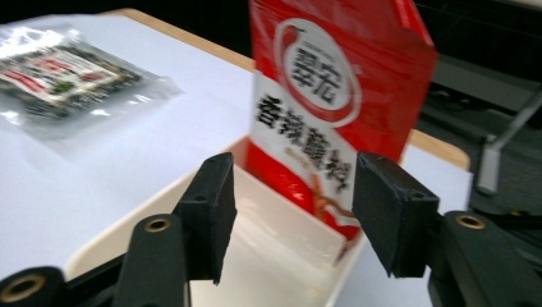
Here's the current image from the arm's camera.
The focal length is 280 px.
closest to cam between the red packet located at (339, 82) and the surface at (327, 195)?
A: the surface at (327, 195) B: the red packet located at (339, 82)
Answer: B
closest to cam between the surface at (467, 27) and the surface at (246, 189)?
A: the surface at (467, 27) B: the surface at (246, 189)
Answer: B
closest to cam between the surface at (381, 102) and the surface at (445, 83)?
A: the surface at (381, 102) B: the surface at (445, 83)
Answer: A
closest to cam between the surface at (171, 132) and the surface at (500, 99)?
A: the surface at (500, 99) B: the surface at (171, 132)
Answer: B
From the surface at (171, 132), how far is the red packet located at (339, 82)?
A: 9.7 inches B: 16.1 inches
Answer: A
